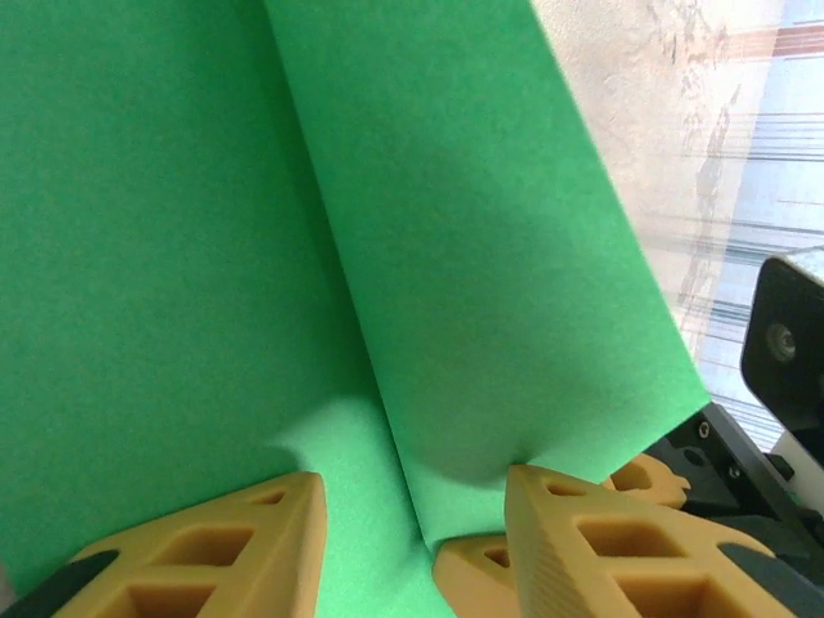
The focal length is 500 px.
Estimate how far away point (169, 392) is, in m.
0.07
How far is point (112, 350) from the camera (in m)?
0.07
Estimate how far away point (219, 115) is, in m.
0.07
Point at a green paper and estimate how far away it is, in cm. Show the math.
Location: (522, 337)
Edge pixels: (346, 277), (615, 197)
Span in the image = √((615 − 346)² + (277 − 197)²) = 281 px
True span ≈ 4.8 cm
Distance = focal length × true span ÷ span in the image = 500 × 4.8 ÷ 281 = 8.5 cm
